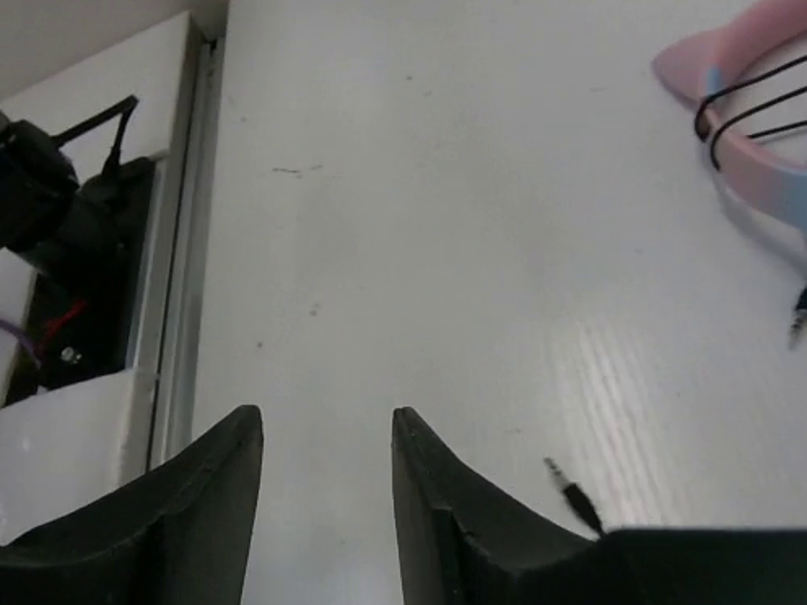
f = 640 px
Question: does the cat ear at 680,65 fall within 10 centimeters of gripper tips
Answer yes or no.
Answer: no

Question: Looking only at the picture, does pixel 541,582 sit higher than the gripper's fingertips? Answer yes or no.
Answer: no

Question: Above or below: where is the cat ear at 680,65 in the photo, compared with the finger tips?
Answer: above

